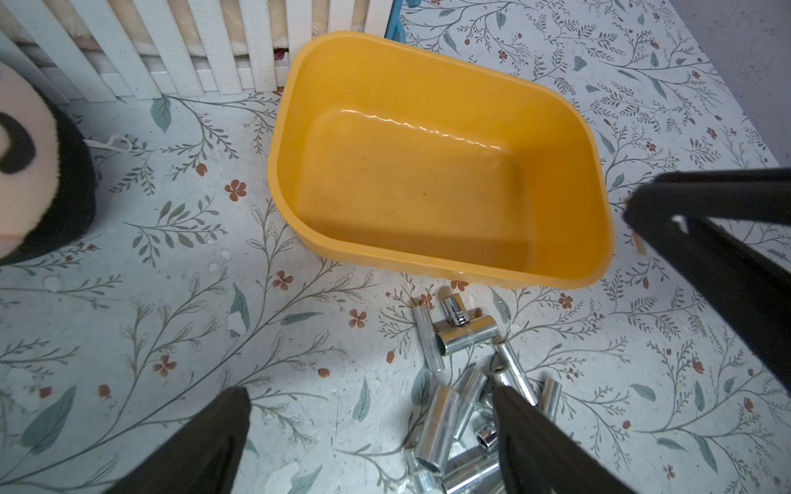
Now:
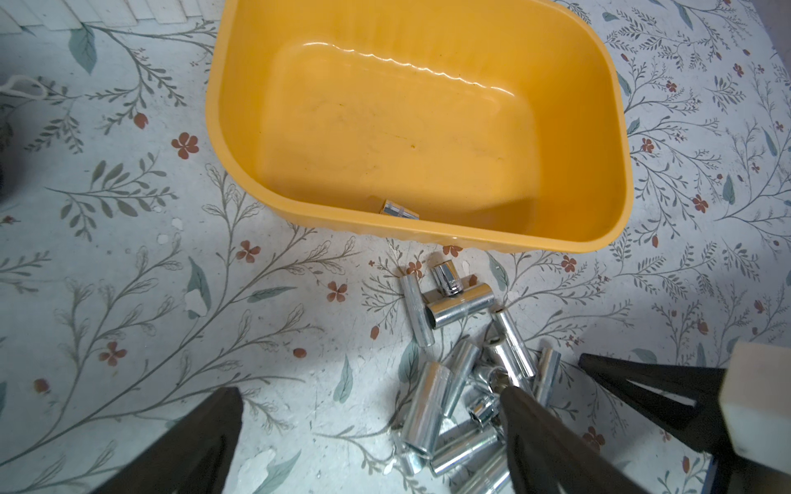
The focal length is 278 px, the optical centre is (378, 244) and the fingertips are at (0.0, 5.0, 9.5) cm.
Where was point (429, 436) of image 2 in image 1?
[442, 453]
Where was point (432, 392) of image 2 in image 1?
[444, 413]
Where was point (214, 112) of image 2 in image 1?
[274, 163]
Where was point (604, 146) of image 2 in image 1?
[586, 198]
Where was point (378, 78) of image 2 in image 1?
[395, 138]
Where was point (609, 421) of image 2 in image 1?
[612, 454]
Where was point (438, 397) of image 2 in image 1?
[449, 418]
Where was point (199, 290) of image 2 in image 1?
[240, 312]
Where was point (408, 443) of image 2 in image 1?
[421, 459]
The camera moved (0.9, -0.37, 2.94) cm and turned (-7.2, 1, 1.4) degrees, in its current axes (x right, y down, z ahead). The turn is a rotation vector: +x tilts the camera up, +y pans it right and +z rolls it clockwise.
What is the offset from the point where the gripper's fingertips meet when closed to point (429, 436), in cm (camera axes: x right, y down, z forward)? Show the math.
Same point in image 1: (442, 453)
Lens distortion: small
Corrected for the turn = (442, 453) rotated by (7.2, -1, -1.4) degrees = (436, 401)
Parallax in y = 401 - 436 = -35 px
Pixels from centre = 401 - 244 = 157 px
Depth = (focal length * move down - pixels from centre * move ahead) / parallax = (278 * (-0.37) - 157 * 2.94) / (-35) = (-102.86 - 461.58) / (-35) = -564.44 / (-35) = 16.1 cm
Right of the camera ≈ 3.0 cm
Down from the camera ≈ 10.5 cm
Offset = (right, down, depth) - fingertips = (3.0, 10.5, 16.1) - (0.0, 5.0, 9.5) = (3.0, 5.5, 6.6) cm
Would closing now pinch that exact spot? no
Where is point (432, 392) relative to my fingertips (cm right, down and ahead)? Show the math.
Same point in image 1: (444, 413)
Lens distortion: small, but non-square pixels can throw off triangulation
Depth ≈ 16.9 cm
Right of the camera ≈ 3.3 cm
Down from the camera ≈ 8.5 cm
Offset = (right, down, depth) - fingertips = (3.3, 8.5, 16.9) - (0.0, 5.0, 9.5) = (3.3, 3.5, 7.4) cm
Would closing now pinch that exact spot? no
